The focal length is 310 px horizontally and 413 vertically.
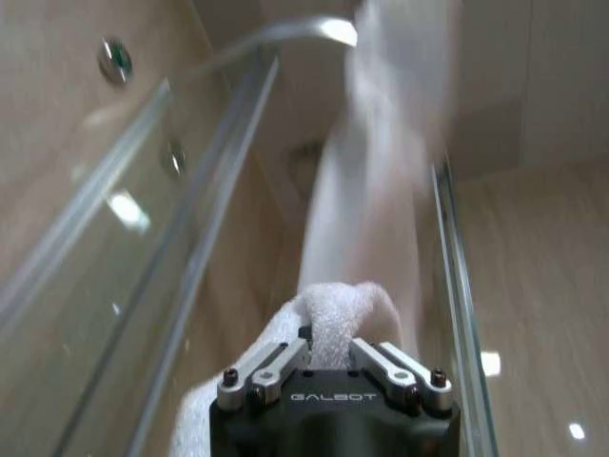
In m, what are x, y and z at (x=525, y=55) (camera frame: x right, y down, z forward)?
(0.823, -0.505, 1.164)

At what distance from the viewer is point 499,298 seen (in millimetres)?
1144

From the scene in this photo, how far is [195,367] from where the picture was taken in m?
1.039

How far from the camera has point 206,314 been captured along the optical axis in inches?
44.59

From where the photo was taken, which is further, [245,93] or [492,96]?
[492,96]

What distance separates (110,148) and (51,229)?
0.788 feet

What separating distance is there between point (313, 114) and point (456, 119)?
2.032 feet

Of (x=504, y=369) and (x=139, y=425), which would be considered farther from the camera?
(x=504, y=369)

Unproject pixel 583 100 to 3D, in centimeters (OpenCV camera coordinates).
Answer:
(109.4, -39.7, 122.4)

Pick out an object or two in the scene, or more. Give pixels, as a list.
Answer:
- white towel (335, 321)

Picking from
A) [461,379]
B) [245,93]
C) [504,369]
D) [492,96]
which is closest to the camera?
[461,379]

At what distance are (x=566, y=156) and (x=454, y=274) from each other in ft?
3.437

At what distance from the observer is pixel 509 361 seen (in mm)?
1012

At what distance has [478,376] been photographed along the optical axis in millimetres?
618

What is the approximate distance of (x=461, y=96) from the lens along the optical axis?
128.2cm

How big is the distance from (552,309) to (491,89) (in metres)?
0.669

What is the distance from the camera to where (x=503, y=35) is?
113.5cm

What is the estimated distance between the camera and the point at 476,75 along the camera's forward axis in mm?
1226
